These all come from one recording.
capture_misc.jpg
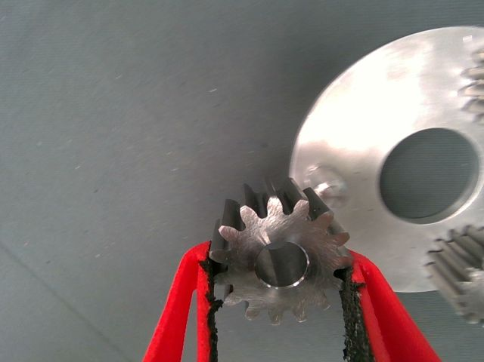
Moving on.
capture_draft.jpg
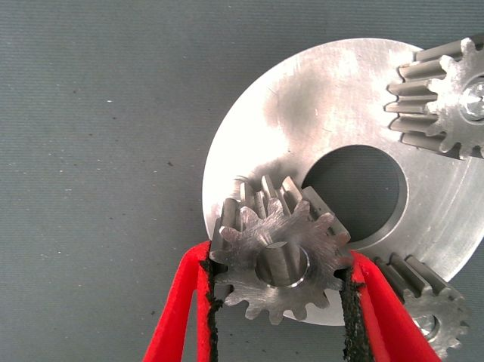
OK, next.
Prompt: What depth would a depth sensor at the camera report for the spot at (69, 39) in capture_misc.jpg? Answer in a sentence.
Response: The range from the camera to the spot at (69, 39) in capture_misc.jpg is 13.8 centimeters.

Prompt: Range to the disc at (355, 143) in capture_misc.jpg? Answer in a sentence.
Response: Seen from the camera, the disc at (355, 143) in capture_misc.jpg lies at a depth of 13.7 centimeters.

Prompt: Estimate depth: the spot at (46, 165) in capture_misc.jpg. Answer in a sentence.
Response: Along the camera's viewing axis, the spot at (46, 165) in capture_misc.jpg is 15.9 centimeters out.

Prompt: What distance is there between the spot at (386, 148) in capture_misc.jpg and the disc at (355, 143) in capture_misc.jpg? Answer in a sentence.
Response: The distance of the spot at (386, 148) in capture_misc.jpg from the disc at (355, 143) in capture_misc.jpg is about 1.5 centimeters.

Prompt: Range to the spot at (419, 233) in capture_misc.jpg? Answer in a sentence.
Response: The distance between the camera and the spot at (419, 233) in capture_misc.jpg comes out to 15.1 centimeters.

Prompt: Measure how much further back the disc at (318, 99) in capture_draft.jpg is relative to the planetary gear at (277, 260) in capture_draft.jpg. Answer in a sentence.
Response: With the planetary gear at (277, 260) in capture_draft.jpg set to zero depth, the disc at (318, 99) in capture_draft.jpg sits at 2.7 centimeters.

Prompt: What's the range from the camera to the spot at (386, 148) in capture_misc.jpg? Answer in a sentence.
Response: The estimated depth of the spot at (386, 148) in capture_misc.jpg from the camera is 13.7 centimeters.

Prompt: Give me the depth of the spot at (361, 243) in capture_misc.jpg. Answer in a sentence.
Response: The range from the camera to the spot at (361, 243) in capture_misc.jpg is 15.5 centimeters.

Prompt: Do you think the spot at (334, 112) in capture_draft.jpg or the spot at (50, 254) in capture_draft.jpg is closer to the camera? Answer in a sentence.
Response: Between the spot at (50, 254) in capture_draft.jpg and the spot at (334, 112) in capture_draft.jpg, the nearer to the camera turns out to be the spot at (334, 112) in capture_draft.jpg.

